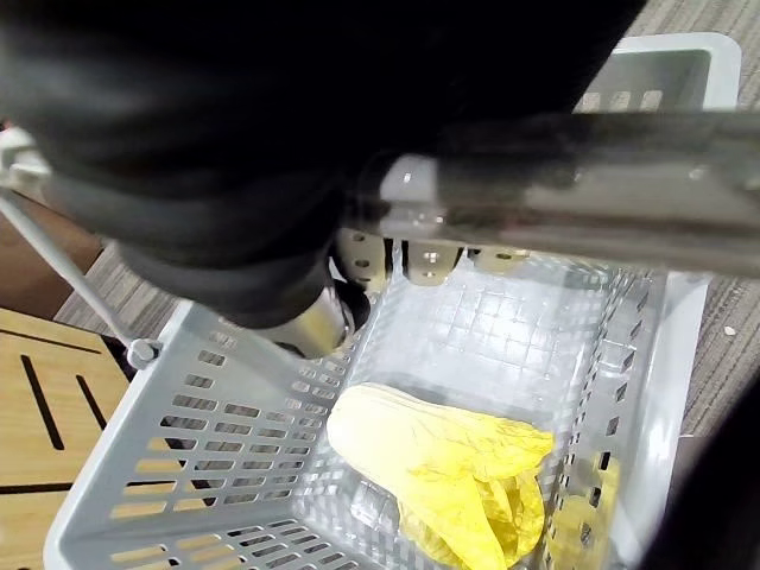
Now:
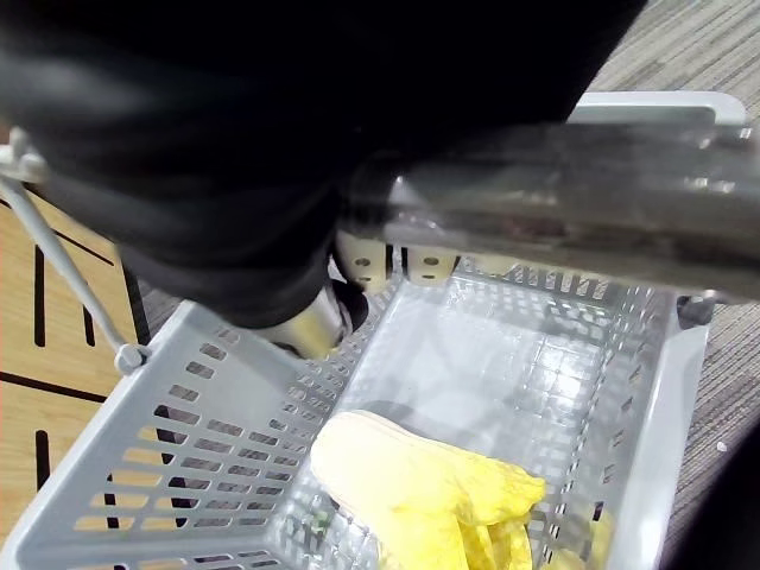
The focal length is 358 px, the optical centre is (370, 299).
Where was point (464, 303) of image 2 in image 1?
hidden
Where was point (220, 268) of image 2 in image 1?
on the gripper
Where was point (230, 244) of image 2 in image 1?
on the gripper
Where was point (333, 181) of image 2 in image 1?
on the gripper
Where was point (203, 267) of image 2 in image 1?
on the gripper
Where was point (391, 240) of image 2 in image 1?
on the gripper
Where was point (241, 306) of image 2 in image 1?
on the gripper
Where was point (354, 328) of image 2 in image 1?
on the gripper
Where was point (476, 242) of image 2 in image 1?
on the gripper
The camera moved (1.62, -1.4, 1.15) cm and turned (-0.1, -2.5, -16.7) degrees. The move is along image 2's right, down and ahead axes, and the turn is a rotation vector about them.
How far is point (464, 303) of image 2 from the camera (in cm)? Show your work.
Match in image 1: hidden, so can't triangulate
Depth by eye ≈ 40.5 cm
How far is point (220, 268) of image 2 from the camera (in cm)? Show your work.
Match in image 1: it moves with the camera, so can't triangulate
Depth by eye ≈ 6.7 cm
